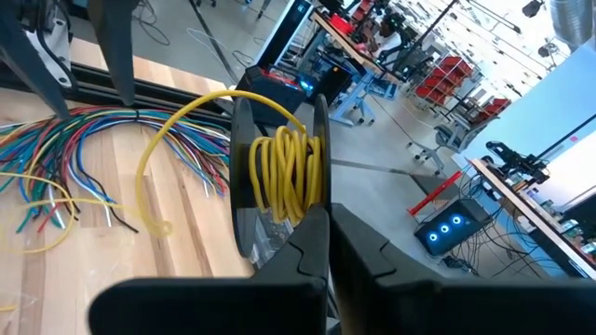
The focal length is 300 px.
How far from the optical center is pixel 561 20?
146.56 inches

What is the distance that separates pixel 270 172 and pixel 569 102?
15.233 ft

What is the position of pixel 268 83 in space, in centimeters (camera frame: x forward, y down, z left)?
(204.5, -55.9, 19.1)

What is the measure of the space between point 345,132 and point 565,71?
9.043ft

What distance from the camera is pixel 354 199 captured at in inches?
96.40

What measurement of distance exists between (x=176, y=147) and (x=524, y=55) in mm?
4963

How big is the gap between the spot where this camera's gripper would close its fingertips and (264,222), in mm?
337

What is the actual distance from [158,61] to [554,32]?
4690 millimetres

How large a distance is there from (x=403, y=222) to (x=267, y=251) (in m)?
2.500

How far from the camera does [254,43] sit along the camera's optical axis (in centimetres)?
362.8

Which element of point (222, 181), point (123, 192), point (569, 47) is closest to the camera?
point (123, 192)

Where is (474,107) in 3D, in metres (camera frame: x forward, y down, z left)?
(4.296, -0.834, -2.550)

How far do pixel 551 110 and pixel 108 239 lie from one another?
4601 mm

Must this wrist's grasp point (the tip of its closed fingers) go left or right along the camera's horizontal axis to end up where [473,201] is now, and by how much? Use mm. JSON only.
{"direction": "right", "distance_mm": 1485}

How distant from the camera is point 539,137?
11.613 ft

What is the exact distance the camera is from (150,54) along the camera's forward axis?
2252 mm

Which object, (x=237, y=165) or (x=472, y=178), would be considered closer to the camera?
(x=237, y=165)

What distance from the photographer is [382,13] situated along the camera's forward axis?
3.227 m

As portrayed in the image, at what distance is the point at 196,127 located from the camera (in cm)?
51.6

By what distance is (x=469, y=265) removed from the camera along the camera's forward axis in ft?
8.907

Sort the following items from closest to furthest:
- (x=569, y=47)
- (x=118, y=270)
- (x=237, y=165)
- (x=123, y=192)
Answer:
(x=237, y=165), (x=118, y=270), (x=123, y=192), (x=569, y=47)

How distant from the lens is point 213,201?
1.480ft

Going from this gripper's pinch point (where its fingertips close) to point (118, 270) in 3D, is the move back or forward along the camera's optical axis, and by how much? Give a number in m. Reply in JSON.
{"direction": "forward", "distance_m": 0.199}

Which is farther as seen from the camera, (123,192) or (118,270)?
(123,192)

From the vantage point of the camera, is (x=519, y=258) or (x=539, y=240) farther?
(x=519, y=258)

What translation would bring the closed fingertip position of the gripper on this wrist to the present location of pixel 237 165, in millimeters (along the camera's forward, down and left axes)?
(17, -19, 35)

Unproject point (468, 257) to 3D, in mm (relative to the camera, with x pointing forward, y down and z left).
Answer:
(2829, 868, -1627)
